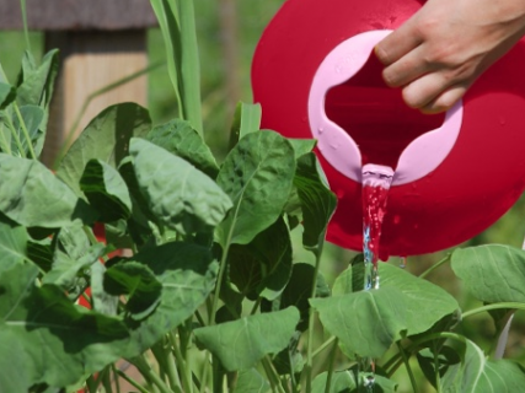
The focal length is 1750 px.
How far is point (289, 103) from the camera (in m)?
1.287
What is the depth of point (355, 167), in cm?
127.4
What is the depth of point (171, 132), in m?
1.101
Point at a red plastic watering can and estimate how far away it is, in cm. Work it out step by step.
Position in the image: (378, 117)
Edge pixels: (279, 11), (505, 210)
Apparent span = √((505 − 279)² + (210 − 11)²) = 301 px
True span ≈ 22.3 cm
Distance = focal length × true span ÷ apparent span = 1750 × 22.3 ÷ 301 = 129.7 cm
